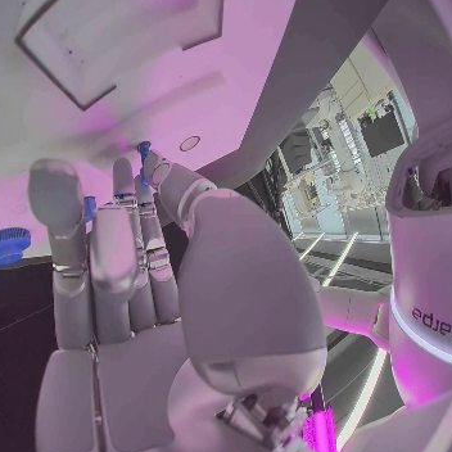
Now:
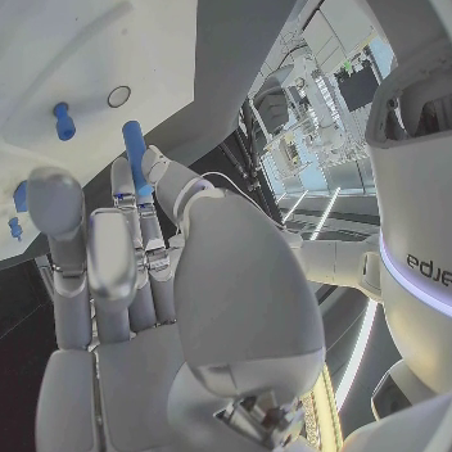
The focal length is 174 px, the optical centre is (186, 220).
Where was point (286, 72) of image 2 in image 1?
[312, 114]
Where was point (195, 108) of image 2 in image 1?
[238, 154]
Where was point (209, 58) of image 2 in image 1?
[261, 117]
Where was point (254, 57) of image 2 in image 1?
[294, 115]
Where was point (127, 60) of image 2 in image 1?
[205, 117]
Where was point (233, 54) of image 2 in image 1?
[279, 114]
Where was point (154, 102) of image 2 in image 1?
[211, 148]
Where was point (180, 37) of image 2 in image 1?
[246, 103]
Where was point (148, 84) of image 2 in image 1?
[212, 135]
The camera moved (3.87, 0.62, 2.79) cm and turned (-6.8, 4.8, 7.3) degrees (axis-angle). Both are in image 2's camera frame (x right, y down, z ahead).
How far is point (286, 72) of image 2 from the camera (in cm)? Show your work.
Match in image 1: (312, 114)
Lens distortion: too large to triangulate
Depth ≈ 124.9 cm
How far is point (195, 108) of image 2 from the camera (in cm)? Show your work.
Match in image 1: (238, 154)
Lens distortion: too large to triangulate
Depth ≈ 25.8 cm
